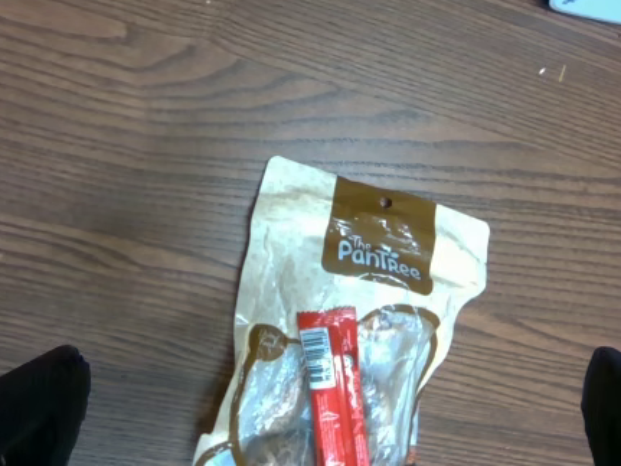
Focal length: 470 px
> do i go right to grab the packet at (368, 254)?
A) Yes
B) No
A
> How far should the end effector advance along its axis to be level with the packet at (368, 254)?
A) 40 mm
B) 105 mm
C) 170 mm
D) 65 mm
C
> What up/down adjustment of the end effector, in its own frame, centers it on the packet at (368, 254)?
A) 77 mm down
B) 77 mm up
A
